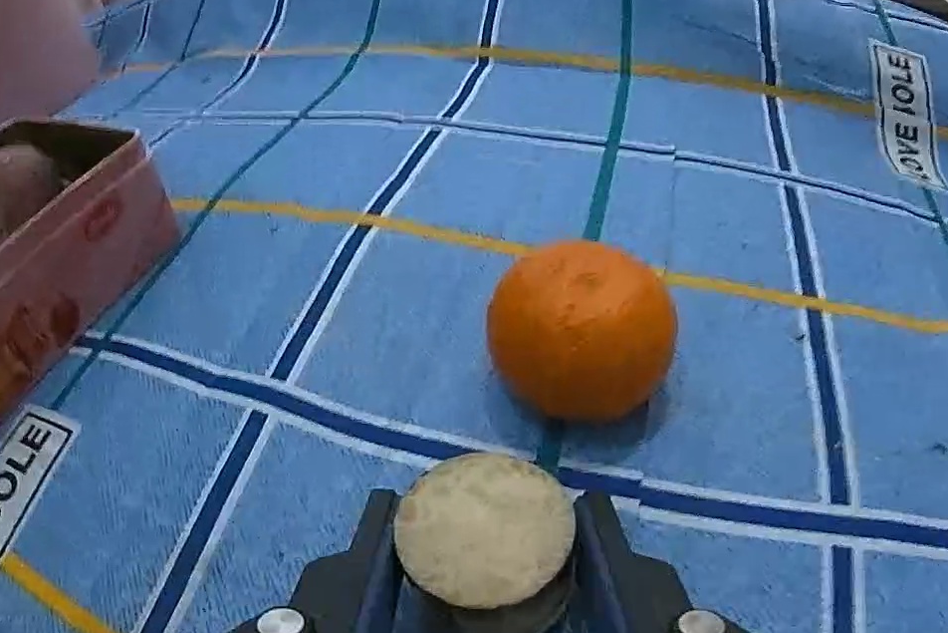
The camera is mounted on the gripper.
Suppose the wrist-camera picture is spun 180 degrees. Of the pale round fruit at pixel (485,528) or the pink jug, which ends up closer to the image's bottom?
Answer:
the pink jug
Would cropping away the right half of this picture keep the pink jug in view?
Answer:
yes
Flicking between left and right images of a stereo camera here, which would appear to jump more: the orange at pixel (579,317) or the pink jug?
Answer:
the orange
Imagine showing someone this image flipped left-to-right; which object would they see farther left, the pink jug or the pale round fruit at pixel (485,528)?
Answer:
the pale round fruit
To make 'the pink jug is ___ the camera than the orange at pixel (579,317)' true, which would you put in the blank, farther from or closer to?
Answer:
farther from
